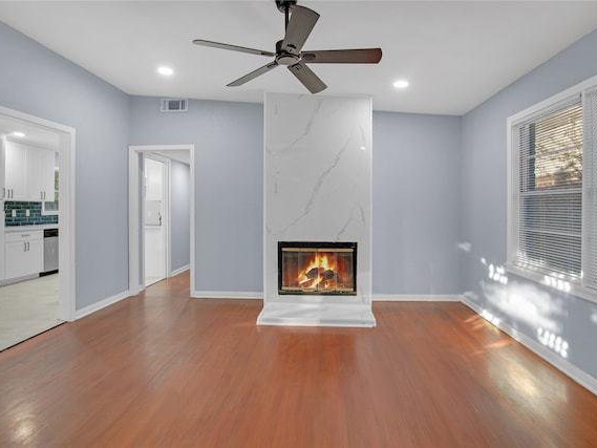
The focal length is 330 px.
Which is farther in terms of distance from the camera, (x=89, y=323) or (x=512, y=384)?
(x=89, y=323)

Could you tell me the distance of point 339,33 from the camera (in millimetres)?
2749

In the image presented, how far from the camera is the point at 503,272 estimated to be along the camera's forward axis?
144 inches

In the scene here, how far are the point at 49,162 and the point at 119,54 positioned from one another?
4242mm

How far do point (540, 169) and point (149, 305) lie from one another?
471 cm

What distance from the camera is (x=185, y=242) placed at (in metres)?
6.81

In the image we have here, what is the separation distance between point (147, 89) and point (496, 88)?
4211mm

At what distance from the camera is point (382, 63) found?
323 cm

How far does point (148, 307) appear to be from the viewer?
14.0 ft

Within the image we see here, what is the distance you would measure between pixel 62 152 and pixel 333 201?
10.1ft

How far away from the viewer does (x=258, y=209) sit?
4.71m

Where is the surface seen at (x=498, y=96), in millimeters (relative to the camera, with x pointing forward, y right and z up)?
(3763, 2264, 1447)

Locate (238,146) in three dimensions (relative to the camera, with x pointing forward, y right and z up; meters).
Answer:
(4.72, -0.85, 1.10)

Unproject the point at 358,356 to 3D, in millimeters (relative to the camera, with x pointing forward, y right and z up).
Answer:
(2935, 526, -1167)

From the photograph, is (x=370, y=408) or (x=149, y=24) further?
(x=149, y=24)

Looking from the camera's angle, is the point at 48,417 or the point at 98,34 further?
the point at 98,34

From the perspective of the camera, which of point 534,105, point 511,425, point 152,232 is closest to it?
point 511,425

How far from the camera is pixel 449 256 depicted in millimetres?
4704

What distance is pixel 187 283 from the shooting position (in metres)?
5.62

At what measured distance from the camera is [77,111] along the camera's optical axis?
12.1 ft

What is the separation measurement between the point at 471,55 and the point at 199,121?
3423 mm

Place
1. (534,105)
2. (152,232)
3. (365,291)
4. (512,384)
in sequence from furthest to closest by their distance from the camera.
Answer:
1. (152,232)
2. (365,291)
3. (534,105)
4. (512,384)

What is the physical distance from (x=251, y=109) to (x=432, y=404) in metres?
4.08
